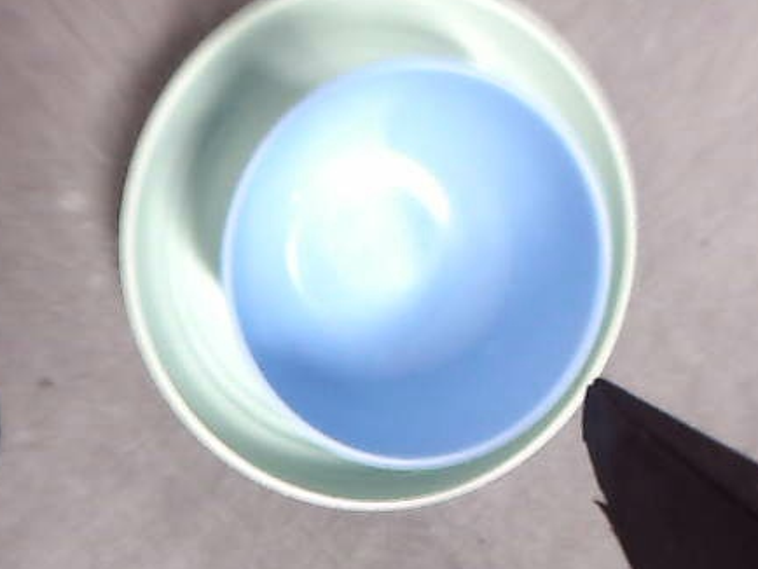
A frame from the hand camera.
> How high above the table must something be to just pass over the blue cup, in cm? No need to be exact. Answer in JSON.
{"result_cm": 6}
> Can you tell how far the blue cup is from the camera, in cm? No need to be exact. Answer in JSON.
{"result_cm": 32}
